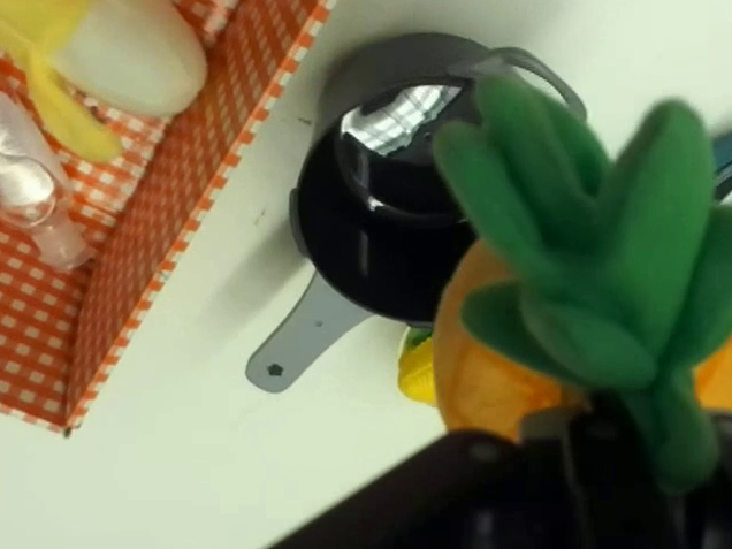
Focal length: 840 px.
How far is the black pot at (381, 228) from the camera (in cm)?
38.6
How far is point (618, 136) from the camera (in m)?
0.431
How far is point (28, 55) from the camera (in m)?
0.320
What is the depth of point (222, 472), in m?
0.523
